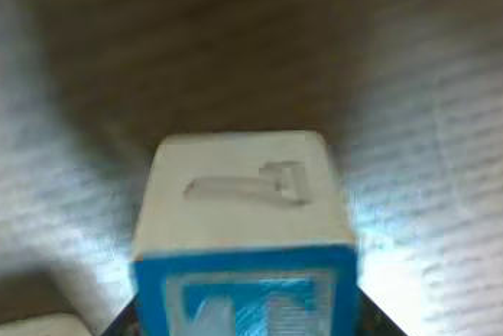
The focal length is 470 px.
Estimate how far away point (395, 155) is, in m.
0.088
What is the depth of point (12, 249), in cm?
9.8
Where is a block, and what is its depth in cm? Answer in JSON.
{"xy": [246, 246], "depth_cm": 6.4}
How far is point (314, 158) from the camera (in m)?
0.079
